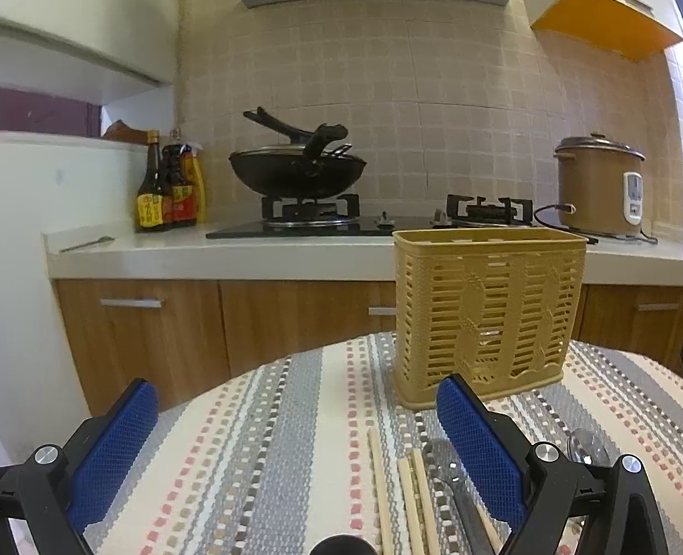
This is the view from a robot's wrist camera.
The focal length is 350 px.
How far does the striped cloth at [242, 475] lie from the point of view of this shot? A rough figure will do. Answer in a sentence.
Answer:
The distance between the lens and the striped cloth at [242, 475] is 21 cm.
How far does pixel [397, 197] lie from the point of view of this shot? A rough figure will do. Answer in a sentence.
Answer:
The distance between the lens and pixel [397, 197] is 104 cm.
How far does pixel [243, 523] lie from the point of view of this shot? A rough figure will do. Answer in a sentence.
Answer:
The distance between the lens and pixel [243, 523] is 17 cm.
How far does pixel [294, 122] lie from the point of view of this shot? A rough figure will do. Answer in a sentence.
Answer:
The distance between the lens and pixel [294, 122] is 101 cm.
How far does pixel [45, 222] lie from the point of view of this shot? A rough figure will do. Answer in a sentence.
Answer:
The distance between the lens and pixel [45, 222] is 51 cm.
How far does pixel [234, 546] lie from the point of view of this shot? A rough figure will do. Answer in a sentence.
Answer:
The distance between the lens and pixel [234, 546] is 15 cm.
